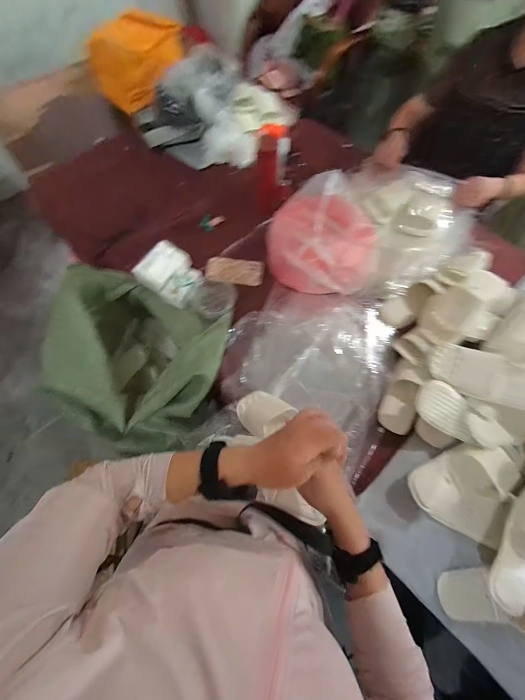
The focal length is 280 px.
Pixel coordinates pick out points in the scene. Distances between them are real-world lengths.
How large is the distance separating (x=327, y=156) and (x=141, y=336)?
957 mm

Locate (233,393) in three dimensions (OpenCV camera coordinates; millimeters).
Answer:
(-75, 112, 725)

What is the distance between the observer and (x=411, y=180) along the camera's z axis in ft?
3.025

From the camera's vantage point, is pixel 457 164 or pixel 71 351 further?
pixel 457 164

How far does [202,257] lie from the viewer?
3.411ft

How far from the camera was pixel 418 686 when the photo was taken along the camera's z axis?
0.303 m

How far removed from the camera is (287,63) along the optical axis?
1.404 metres

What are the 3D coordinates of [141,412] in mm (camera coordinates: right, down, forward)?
(-326, 170, 766)

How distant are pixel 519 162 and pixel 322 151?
62.7 cm

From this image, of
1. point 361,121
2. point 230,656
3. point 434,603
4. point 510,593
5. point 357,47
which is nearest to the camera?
point 230,656

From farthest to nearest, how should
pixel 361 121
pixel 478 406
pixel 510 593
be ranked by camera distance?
1. pixel 361 121
2. pixel 478 406
3. pixel 510 593

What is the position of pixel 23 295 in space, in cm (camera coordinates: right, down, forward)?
(-128.2, -29.3, 152.3)

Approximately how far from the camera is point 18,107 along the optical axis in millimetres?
1142

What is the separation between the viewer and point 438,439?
2.176 feet

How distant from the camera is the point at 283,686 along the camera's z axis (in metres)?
0.195

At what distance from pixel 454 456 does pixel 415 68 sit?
6.039 ft

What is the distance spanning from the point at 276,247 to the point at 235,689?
0.748m

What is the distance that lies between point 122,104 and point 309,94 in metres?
0.973

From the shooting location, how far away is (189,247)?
0.994m

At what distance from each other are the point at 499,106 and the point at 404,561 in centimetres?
121.2

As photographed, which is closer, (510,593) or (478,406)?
(510,593)

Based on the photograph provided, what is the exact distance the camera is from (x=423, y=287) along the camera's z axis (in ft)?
2.536

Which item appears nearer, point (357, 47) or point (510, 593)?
point (510, 593)
